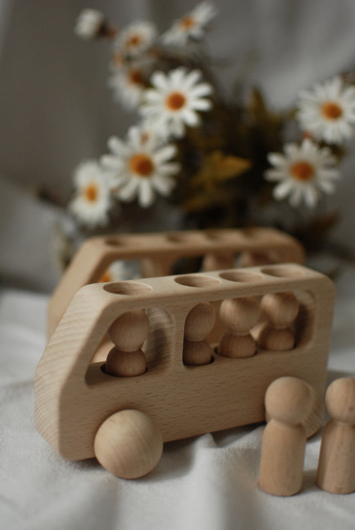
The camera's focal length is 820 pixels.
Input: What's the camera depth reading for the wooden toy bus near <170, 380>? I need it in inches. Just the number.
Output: 16.9
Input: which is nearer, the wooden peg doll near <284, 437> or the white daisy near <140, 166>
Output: wooden peg doll
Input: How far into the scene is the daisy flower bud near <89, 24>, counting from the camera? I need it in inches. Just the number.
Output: 24.7
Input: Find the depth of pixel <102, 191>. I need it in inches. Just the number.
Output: 24.8
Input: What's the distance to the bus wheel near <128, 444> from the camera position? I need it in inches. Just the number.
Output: 15.6
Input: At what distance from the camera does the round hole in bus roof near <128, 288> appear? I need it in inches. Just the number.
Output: 17.0
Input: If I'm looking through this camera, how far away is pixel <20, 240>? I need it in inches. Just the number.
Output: 28.1
